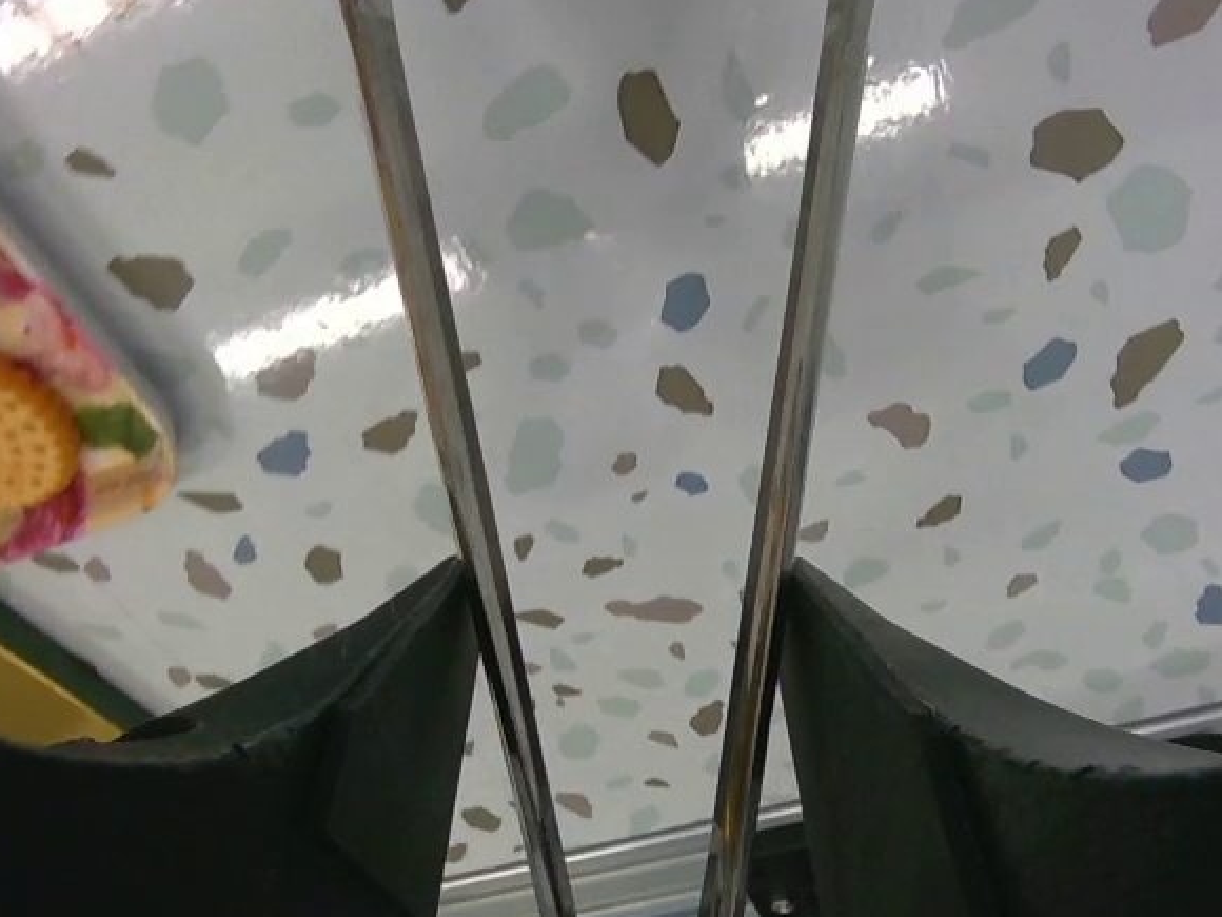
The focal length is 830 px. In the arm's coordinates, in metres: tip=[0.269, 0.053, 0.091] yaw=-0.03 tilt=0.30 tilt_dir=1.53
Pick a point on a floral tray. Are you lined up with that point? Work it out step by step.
Floral tray: at (1, 310)
Going straight down, the gripper lands at: (628, 370)
Offset right in the picture ≈ -0.157 m
Offset up in the picture ≈ 0.020 m
Picture right, in the arm's axes = (cos(yaw), sin(yaw)) = (cos(-0.03), sin(-0.03)) = (1.000, -0.030)
Picture up, in the arm's axes = (-sin(yaw), cos(yaw)) = (0.030, 1.000)
Move = offset right · picture right + offset up · picture up = -0.157 · (1.000, -0.030) + 0.020 · (0.030, 1.000) = (-0.156, 0.025) m
Target = tip + move = (0.269, 0.053) + (-0.156, 0.025) = (0.113, 0.078) m
Distance to move = √((-0.156)² + 0.025²) = 0.158 m
Lined up (within 0.02 m)? 0.158 ≥ 0.02, so no
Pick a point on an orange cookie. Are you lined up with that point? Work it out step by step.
Orange cookie: at (11, 431)
Going straight down, the gripper lands at: (628, 370)
Offset right in the picture ≈ -0.160 m
Offset up in the picture ≈ -0.009 m
Picture right, in the arm's axes = (cos(yaw), sin(yaw)) = (cos(-0.03), sin(-0.03)) = (1.000, -0.030)
Picture up, in the arm's axes = (-sin(yaw), cos(yaw)) = (0.030, 1.000)
Move = offset right · picture right + offset up · picture up = -0.160 · (1.000, -0.030) + (-0.009) · (0.030, 1.000) = (-0.160, -0.004) m
Target = tip + move = (0.269, 0.053) + (-0.160, -0.004) = (0.109, 0.049) m
Distance to move = √((-0.160)² + (-0.004)²) = 0.160 m
Lined up (within 0.02 m)? 0.160 ≥ 0.02, so no
